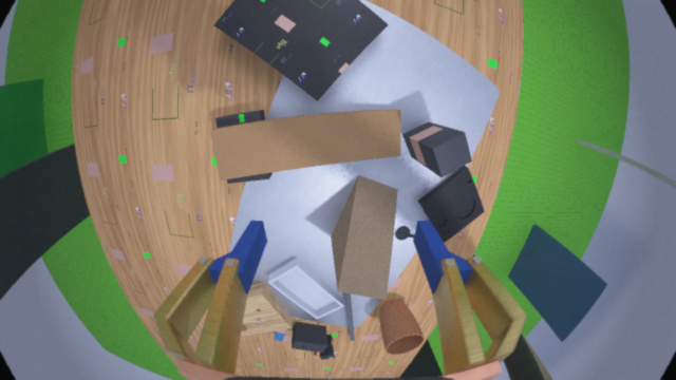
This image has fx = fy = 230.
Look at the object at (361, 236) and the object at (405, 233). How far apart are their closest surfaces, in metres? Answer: 0.03 m
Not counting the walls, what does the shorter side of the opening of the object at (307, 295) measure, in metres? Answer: 0.06 m
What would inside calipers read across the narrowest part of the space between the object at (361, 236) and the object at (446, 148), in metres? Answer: 0.05 m
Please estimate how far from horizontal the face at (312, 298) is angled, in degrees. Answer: 1 deg
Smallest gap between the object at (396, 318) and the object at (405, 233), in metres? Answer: 0.15 m
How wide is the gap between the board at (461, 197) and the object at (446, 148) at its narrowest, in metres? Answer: 0.06 m
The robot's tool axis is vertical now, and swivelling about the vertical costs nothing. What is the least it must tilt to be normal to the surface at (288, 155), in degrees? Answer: 8 deg
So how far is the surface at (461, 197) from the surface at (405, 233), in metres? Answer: 0.11 m
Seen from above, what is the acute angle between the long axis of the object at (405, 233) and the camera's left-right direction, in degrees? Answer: 16 deg
